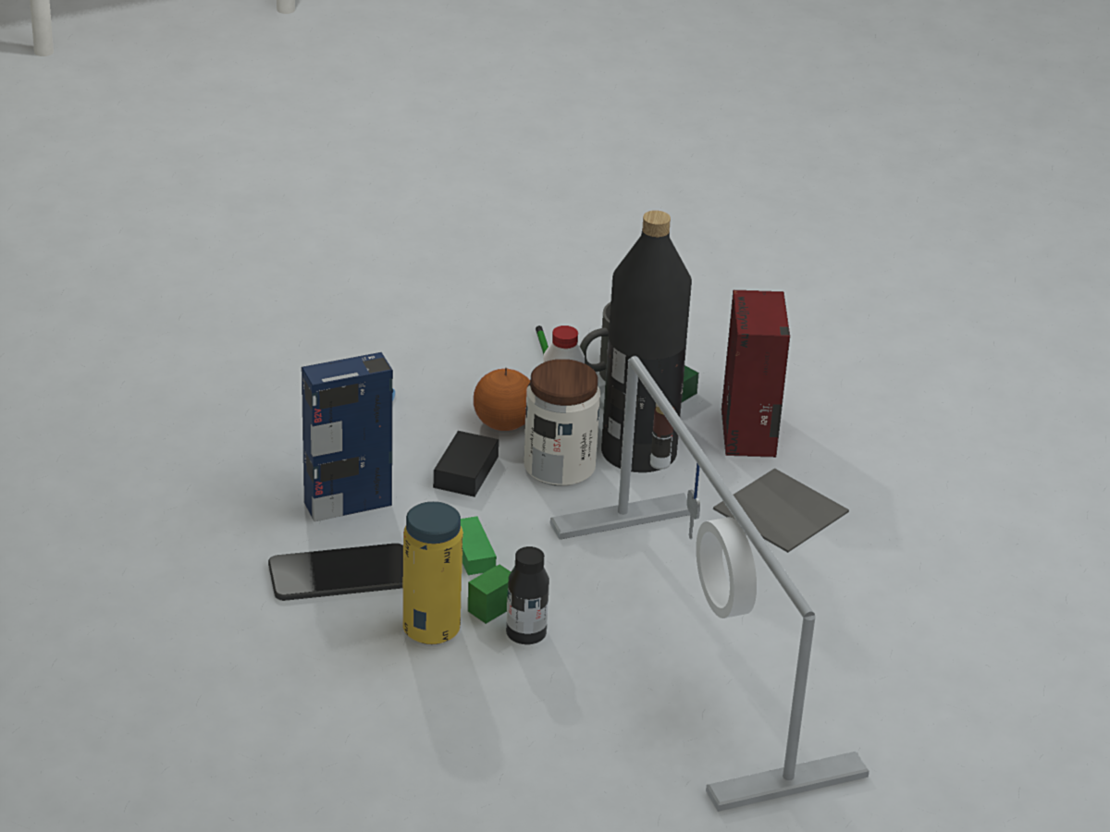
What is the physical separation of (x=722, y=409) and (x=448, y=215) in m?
0.565

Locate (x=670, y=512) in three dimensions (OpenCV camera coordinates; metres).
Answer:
(0.128, 0.107, 2.725)

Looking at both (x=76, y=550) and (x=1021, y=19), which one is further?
(x=1021, y=19)

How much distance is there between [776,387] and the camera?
278.1 cm

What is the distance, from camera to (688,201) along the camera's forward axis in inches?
130.68

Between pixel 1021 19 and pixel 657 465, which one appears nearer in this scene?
pixel 657 465

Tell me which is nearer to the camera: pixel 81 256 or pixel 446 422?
pixel 446 422

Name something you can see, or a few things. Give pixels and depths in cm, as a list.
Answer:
- box (465, 463): 275.8 cm
- battery (661, 441): 256.5 cm

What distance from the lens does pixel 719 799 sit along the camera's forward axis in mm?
2351

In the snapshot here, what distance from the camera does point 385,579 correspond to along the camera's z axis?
261.1cm

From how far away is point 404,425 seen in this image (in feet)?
9.380

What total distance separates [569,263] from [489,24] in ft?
2.298

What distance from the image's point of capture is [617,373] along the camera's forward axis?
2.742 metres

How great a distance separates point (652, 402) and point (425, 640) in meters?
0.409

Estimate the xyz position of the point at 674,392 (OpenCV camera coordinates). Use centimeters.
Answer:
(13.4, -2.6, 275.6)

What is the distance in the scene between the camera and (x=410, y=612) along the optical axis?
2518mm

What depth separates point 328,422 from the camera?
2.632 m

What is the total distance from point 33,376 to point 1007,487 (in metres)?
1.147
